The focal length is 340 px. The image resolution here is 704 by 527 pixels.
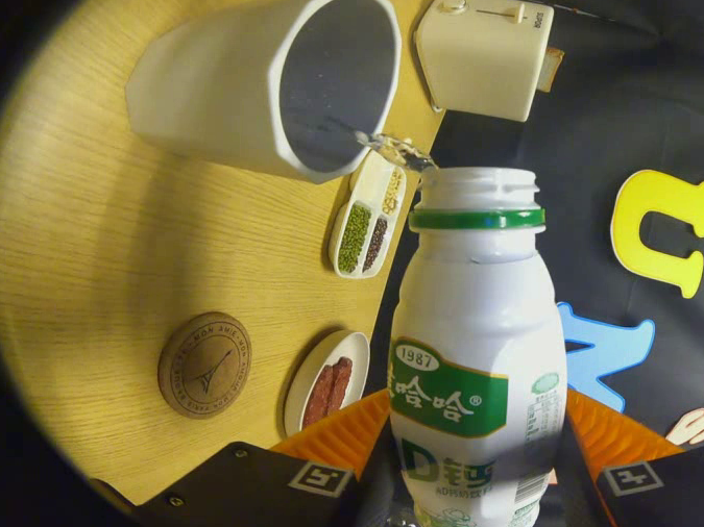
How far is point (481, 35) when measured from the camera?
0.931 feet

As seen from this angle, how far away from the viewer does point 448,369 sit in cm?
7.9

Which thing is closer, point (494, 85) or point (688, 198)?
point (494, 85)

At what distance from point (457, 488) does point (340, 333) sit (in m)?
0.321

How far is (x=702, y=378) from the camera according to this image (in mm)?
490

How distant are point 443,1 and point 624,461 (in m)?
0.492

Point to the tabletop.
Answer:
(88,229)

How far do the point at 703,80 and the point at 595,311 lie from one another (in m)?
0.943

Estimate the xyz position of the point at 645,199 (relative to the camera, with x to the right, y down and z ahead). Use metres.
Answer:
(0.674, -0.181, 0.574)

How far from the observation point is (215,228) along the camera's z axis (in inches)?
8.50

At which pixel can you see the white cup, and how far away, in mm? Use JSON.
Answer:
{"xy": [222, 89], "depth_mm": 85}

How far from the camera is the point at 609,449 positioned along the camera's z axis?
65 millimetres

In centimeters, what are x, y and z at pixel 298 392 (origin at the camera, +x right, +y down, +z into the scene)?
(-6.3, 14.4, 32.3)

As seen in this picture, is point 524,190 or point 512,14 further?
point 512,14

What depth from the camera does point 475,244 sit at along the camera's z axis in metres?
0.079

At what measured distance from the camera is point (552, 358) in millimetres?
78

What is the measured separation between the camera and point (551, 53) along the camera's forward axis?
1.042 ft

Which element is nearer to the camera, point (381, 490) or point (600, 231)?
point (381, 490)
